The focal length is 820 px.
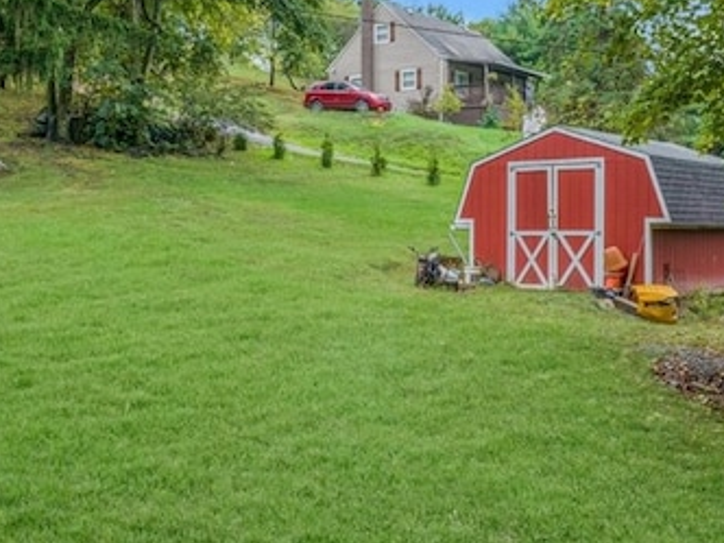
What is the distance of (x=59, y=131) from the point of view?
18.2 metres

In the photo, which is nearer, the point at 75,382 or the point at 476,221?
the point at 75,382

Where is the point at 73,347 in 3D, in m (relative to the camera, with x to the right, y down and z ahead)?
(-2.26, 0.60, 6.65)

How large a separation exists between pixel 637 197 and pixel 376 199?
7.00 metres

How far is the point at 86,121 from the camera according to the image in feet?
60.1

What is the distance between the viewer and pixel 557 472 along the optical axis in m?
4.57

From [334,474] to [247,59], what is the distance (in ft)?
76.3

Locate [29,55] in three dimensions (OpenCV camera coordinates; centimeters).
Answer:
(-536, -351, 1355)

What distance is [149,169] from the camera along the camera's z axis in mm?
16847

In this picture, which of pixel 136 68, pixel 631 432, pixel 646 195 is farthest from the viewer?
pixel 136 68

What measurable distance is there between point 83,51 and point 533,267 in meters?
9.37

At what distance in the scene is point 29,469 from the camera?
14.6 feet

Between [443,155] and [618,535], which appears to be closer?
[618,535]

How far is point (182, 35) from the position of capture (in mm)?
19109

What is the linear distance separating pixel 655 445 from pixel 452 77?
3030 centimetres

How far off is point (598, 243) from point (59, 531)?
9290mm

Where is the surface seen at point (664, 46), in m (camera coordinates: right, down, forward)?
(2.08, -1.55, 5.43)

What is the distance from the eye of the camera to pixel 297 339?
726cm

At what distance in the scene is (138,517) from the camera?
12.8 ft

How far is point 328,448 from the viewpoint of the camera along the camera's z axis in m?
4.86

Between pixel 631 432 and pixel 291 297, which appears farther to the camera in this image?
pixel 291 297

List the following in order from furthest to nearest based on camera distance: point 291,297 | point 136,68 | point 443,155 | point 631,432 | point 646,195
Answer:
1. point 443,155
2. point 136,68
3. point 646,195
4. point 291,297
5. point 631,432

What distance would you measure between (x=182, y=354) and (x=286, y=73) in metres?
13.6
